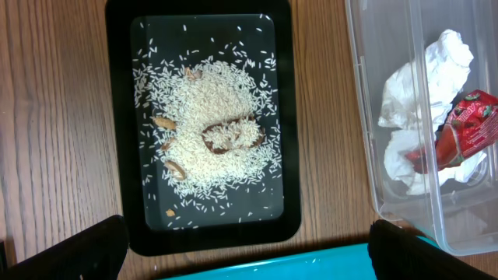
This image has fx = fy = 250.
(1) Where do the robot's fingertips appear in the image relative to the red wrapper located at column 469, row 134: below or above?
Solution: Below.
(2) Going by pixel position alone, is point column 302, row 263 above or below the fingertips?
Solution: Below.
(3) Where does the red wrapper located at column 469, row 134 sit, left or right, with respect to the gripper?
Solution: Right.
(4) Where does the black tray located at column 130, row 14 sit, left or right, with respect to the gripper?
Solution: Left.
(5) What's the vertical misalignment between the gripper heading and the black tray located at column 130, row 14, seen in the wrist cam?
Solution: 7.6 cm up.
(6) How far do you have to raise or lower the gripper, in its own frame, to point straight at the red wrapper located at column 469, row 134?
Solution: 5.4 cm down.
